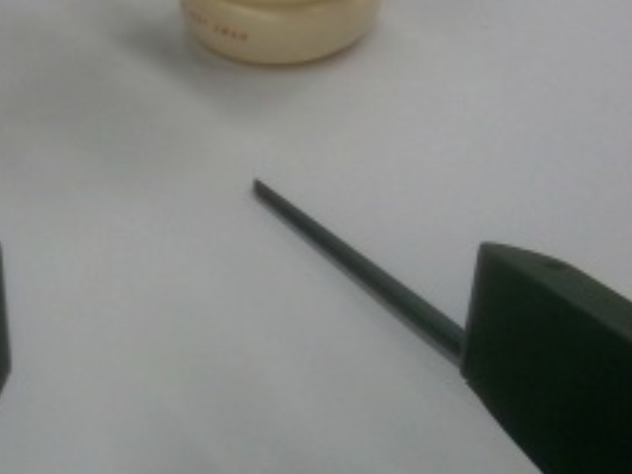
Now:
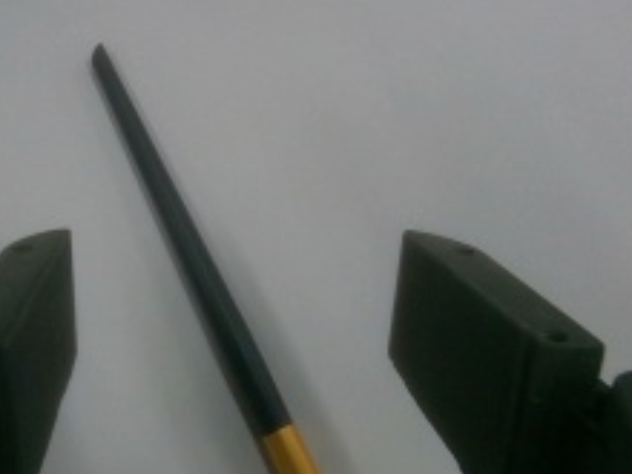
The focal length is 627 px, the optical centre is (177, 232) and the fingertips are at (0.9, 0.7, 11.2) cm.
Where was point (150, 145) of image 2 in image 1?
[324, 230]
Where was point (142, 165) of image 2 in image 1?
[322, 243]
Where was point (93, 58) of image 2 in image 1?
[254, 187]
